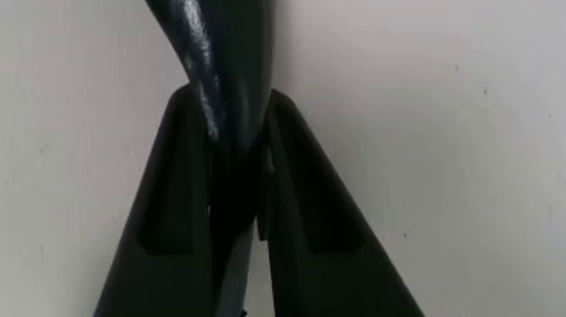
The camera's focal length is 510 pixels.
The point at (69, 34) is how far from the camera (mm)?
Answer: It's roughly 116mm from the lens.
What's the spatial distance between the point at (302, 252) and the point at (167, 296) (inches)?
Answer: About 0.9in, straight-line.
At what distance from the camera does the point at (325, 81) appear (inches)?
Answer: It's about 5.2in away.
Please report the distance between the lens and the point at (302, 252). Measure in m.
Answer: Depth: 0.084m.
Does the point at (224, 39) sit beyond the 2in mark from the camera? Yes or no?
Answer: yes
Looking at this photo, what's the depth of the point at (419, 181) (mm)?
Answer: 141mm, roughly.
